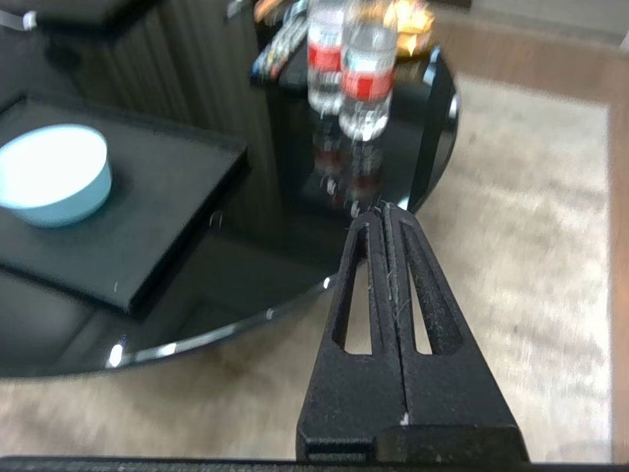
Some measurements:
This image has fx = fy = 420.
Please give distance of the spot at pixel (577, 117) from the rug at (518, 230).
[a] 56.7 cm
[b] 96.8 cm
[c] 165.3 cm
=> a
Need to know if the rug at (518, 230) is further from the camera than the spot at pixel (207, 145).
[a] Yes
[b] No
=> a
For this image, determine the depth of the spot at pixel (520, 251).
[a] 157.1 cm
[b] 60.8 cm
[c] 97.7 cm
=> c
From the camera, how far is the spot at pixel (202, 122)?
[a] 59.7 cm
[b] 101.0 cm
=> a
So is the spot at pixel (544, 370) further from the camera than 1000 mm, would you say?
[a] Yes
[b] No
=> b
